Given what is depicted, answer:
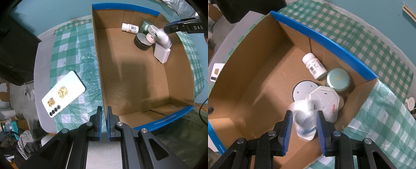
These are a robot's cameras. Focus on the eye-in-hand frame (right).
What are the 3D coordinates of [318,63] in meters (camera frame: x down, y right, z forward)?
(-0.044, 0.015, 0.218)

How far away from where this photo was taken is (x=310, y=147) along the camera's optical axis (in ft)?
0.553

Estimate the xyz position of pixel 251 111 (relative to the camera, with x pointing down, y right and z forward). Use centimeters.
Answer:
(7.2, -15.9, 23.9)

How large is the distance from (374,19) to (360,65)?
0.655m

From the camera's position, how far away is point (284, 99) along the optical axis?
24.0 cm

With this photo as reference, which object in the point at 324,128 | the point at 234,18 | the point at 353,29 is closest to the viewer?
the point at 324,128

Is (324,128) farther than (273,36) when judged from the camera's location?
No

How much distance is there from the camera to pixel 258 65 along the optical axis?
243mm

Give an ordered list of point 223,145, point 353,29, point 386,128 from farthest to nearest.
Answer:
1. point 353,29
2. point 386,128
3. point 223,145

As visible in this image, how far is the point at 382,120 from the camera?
0.708 ft

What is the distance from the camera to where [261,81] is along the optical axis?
0.824ft

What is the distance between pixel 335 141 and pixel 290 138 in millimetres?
185

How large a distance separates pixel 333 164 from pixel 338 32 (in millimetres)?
707

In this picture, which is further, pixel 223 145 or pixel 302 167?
pixel 223 145

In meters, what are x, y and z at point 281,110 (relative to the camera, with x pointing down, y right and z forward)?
(0.063, -0.072, 0.236)

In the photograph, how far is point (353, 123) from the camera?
22.2 cm

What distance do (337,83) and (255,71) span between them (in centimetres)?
20.9

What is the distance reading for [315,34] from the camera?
0.485ft

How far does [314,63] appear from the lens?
0.712ft

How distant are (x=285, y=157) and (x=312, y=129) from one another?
0.151m

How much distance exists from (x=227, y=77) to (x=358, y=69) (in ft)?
0.824

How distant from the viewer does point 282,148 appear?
0.065 meters

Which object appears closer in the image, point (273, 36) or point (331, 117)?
point (331, 117)
